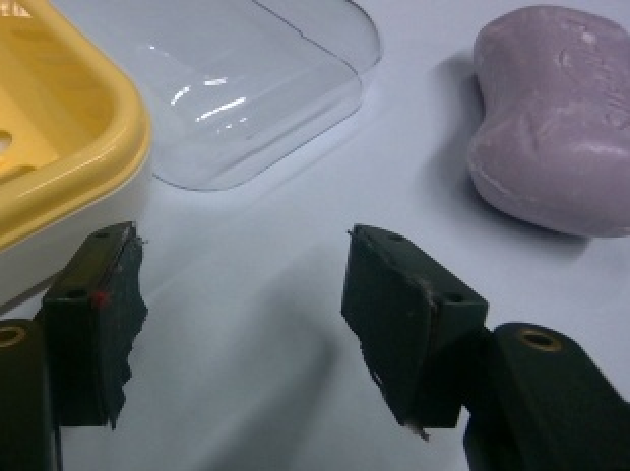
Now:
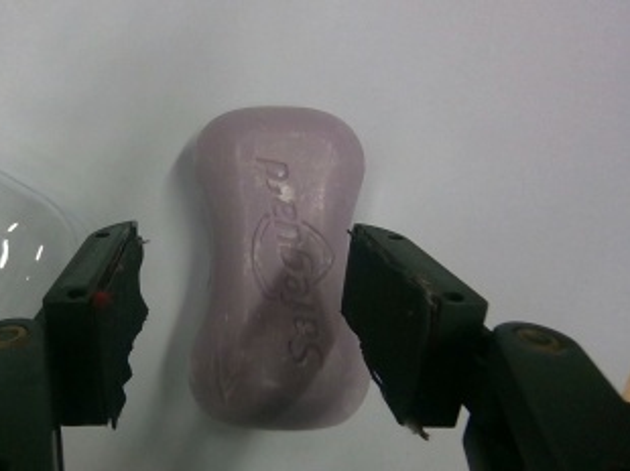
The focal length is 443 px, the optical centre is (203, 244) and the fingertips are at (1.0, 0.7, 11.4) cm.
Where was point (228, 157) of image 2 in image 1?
[532, 15]
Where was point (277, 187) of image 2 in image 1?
[580, 33]
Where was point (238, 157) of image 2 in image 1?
[542, 14]
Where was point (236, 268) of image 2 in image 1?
[544, 67]
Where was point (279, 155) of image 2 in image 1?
[578, 18]
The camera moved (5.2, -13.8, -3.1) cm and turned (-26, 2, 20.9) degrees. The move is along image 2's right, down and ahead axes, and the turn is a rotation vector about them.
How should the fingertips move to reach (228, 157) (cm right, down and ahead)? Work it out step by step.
Match in image 1: (532, 15)
Lens distortion: small
Without the rotation = (532, 15) rotated by (26, -2, -20.9) degrees = (485, -529)
Parallax in y = -529 − 157 = -686 px
Pixels from centre = -529 − 244 = -773 px
Depth = (focal length × move down − pixels from centre × move ahead) ÷ parallax = (443 × (-13.8) − (-773) × (-3.1)) ÷ (-686) = (-6113.4 − 2396.3) ÷ (-686) = -8509.7 ÷ (-686) = 12.4 cm
Right of the camera = (x − centre x) × depth ÷ focal length = (228 − 203) × 12.4 ÷ 443 = 0.7 cm
Down from the camera = (y − centre y) × depth ÷ focal length = (157 − 244) × 12.4 ÷ 443 = -2.4 cm
Offset = (right, down, depth) − fingertips = (0.7, -2.4, 12.4) − (1.0, 0.7, 11.4) = (-0.3, -3.1, 1.0) cm
Between the fingers? no
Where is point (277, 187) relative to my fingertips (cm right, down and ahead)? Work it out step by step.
Match in image 1: (580, 33)
Lens distortion: small
Without the rotation = (580, 33) rotated by (26, -2, -20.9) degrees = (558, -517)
Parallax in y = -517 − 187 = -704 px
Pixels from centre = -517 − 244 = -761 px
Depth = (focal length × move down − pixels from centre × move ahead) ÷ parallax = (443 × (-13.8) − (-761) × (-3.1)) ÷ (-704) = (-6113.4 − 2359.1) ÷ (-704) = -8472.5 ÷ (-704) = 12.0 cm
Right of the camera = (x − centre x) × depth ÷ focal length = (277 − 203) × 12.0 ÷ 443 = 2.0 cm
Down from the camera = (y − centre y) × depth ÷ focal length = (187 − 244) × 12.0 ÷ 443 = -1.5 cm
Offset = (right, down, depth) − fingertips = (2.0, -1.5, 12.0) − (1.0, 0.7, 11.4) = (1.0, -2.2, 0.6) cm
Between the fingers? no
